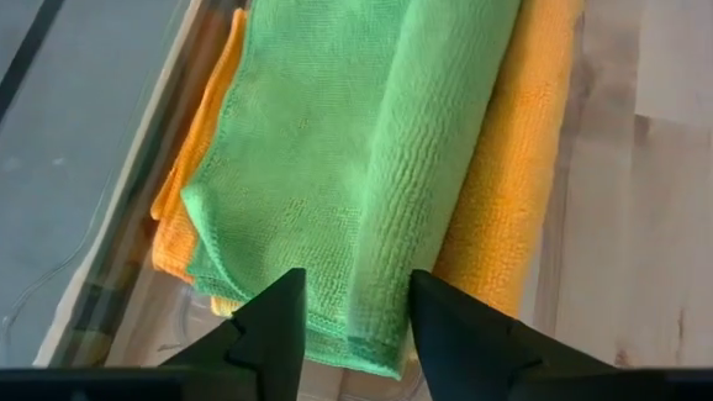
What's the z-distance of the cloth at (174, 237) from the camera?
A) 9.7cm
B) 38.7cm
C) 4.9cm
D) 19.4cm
D) 19.4cm
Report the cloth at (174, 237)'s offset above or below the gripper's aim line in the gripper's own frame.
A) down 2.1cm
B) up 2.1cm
A) down 2.1cm
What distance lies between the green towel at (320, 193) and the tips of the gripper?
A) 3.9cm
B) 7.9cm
B) 7.9cm
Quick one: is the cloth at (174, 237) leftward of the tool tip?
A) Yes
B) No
A) Yes
